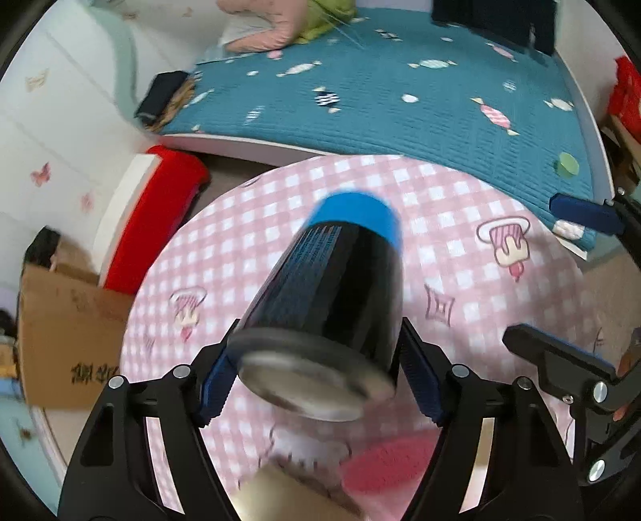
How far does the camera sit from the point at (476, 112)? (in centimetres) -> 48.8 centimetres
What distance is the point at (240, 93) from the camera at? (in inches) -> 30.8 inches
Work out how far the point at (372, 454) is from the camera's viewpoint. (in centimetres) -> 13.7 centimetres
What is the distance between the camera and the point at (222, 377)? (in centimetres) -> 7.8 centimetres
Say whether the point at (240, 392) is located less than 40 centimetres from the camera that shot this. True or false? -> True
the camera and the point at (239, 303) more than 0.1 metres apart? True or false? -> True
